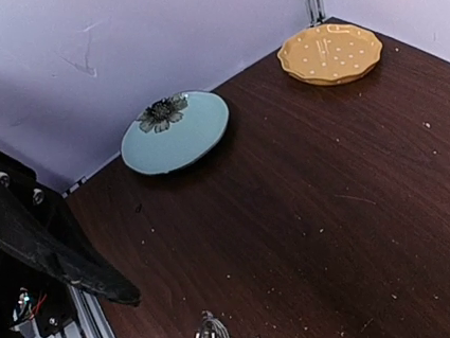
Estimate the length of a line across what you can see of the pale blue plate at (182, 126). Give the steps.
Physical size ≈ 19.5 cm
Edges: (123, 157), (226, 106)
Size in the image = √((226 − 123)² + (157 − 106)²) = 115 px
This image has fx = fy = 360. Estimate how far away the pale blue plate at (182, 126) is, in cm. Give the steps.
Depth = focal length × physical size / size in the image = 360 × 19.5 / 115 = 61.0 cm
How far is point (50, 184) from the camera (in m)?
0.639
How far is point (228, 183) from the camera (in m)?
0.515
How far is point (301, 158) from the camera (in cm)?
51.1
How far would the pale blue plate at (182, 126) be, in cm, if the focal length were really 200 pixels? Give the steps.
Depth = focal length × physical size / size in the image = 200 × 19.5 / 115 = 33.9 cm
